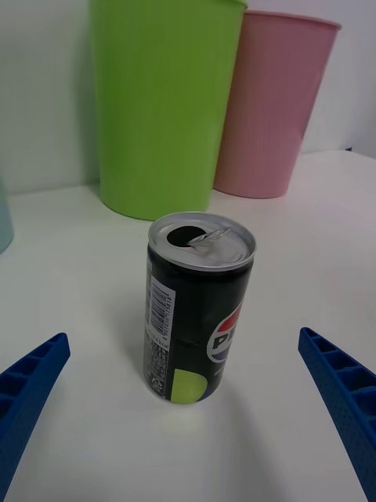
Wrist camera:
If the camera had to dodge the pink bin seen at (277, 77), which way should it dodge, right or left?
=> left
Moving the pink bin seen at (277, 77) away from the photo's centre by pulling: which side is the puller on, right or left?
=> right
